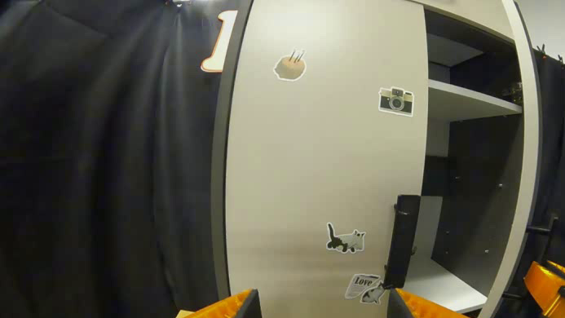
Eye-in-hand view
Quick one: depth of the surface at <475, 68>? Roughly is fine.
453 mm.
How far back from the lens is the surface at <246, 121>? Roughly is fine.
293 mm.
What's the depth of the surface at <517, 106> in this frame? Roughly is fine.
320 mm.
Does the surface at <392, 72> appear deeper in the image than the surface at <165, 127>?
No.
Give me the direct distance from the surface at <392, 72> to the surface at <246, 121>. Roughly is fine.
192 mm.
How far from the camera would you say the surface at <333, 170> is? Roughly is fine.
295 mm.
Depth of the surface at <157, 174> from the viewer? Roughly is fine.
864 mm.
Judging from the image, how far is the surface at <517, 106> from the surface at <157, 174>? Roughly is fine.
1037 mm.
